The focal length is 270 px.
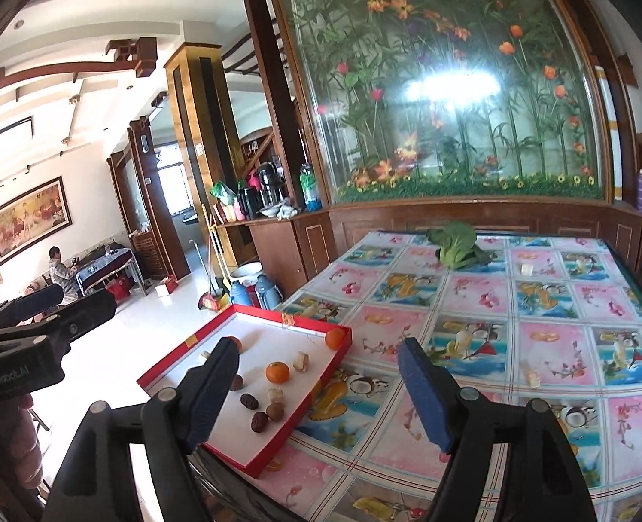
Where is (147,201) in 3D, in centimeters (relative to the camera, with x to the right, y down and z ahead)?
(-245.7, -86.3, 310.1)

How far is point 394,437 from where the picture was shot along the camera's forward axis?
0.753 feet

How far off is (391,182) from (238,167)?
1445 mm

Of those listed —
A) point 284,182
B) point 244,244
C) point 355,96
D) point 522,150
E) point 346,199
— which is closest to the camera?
point 522,150

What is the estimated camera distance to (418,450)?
0.205 meters

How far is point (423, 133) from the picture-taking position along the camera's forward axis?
1.262 meters

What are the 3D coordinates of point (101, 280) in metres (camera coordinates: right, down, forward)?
(-2.914, 0.226, 2.606)

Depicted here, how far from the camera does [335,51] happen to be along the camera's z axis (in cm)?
125.7

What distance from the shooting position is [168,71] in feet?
5.865

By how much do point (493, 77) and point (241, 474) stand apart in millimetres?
1705

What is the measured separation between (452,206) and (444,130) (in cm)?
42.5

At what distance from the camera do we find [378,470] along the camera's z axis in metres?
0.195

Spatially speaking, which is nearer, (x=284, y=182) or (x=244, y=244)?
(x=284, y=182)

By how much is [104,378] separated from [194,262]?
258.8cm

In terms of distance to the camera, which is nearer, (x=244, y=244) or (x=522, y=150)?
(x=522, y=150)

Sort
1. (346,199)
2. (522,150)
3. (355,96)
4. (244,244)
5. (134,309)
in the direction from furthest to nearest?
(134,309), (244,244), (346,199), (355,96), (522,150)

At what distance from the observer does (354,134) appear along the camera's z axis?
1.465m

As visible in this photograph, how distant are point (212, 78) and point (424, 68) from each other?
6.099 ft

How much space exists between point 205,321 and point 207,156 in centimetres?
143.2

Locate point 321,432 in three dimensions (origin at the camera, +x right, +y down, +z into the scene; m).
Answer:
(0.001, 0.195, 0.256)

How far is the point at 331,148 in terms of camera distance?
5.173 feet

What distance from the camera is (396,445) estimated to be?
0.219 metres

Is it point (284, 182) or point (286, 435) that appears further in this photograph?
point (284, 182)
